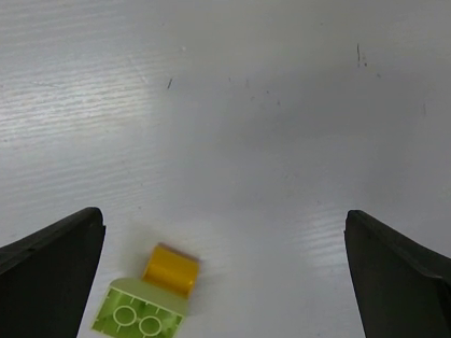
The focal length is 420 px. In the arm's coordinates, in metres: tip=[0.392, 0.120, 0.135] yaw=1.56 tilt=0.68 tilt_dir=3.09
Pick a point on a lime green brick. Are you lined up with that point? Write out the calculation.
Lime green brick: at (139, 313)
Going straight down, the gripper lands at: (225, 158)
Error right in the image ≈ -0.050 m
Error up in the image ≈ -0.085 m
Image right, in the arm's axes = (cos(yaw), sin(yaw)) = (cos(1.56), sin(1.56)) = (0.011, 1.000)
Image up, in the arm's axes = (-sin(yaw), cos(yaw)) = (-1.000, 0.011)
Move = error right · image right + error up · image up = -0.050 · (0.011, 1.000) + (-0.085) · (-1.000, 0.011) = (0.084, -0.051) m
Target = tip + move = (0.392, 0.120) + (0.084, -0.051) = (0.476, 0.069) m
Distance to move = √(0.084² + (-0.051)²) = 0.098 m
Lined up (within 0.02 m)? 0.098 ≥ 0.02, so no
